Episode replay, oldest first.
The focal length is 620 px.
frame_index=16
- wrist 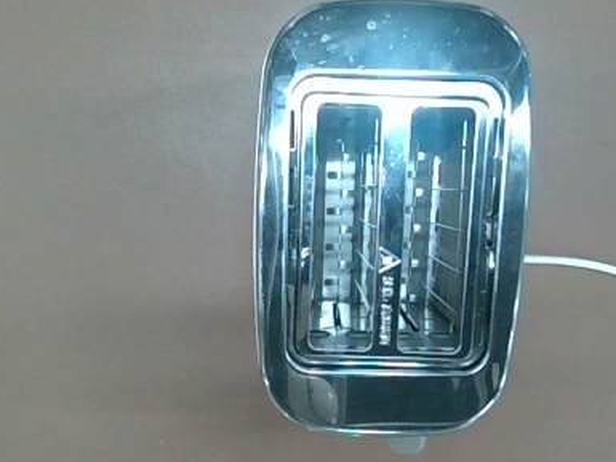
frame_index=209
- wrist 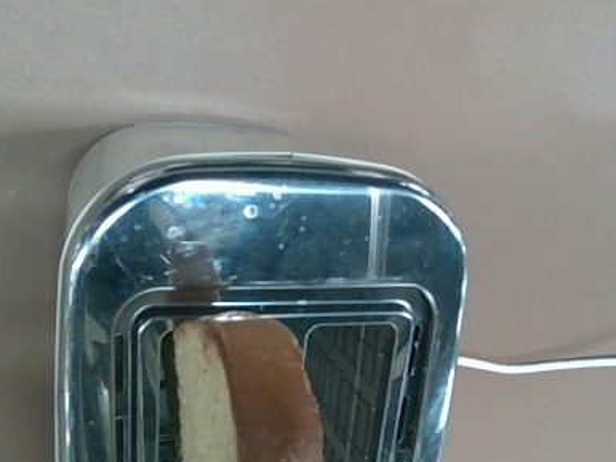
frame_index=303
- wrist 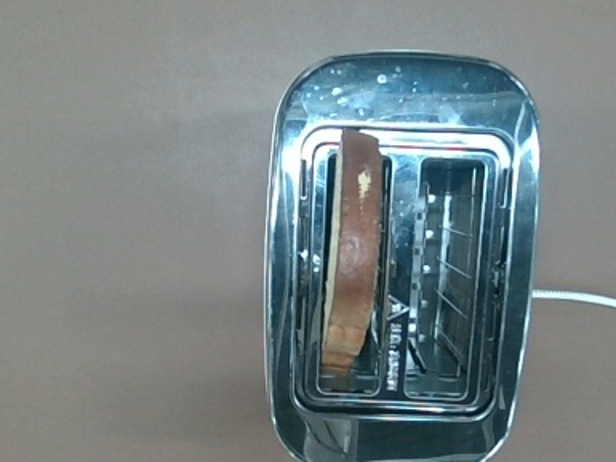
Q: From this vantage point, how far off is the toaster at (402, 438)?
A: ~14.2 inches.
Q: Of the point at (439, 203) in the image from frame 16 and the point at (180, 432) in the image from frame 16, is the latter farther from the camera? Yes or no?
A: Yes.
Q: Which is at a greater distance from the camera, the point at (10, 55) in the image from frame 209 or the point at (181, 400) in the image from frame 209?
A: The point at (10, 55) in the image from frame 209.
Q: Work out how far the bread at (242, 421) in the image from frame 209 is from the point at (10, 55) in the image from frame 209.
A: ~11.0 inches.
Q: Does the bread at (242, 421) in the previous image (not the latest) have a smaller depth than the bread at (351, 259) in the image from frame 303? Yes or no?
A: Yes.
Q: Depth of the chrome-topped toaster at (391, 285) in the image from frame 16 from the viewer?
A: ~14.0 inches.
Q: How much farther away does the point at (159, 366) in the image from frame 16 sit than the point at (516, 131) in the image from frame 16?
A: ~7.9 inches.
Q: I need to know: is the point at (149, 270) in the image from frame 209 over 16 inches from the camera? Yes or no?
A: No.
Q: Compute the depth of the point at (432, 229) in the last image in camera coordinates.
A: ~16.5 inches.
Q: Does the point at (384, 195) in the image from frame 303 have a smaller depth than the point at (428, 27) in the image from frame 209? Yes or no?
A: Yes.
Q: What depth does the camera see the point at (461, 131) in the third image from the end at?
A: ~14.2 inches.
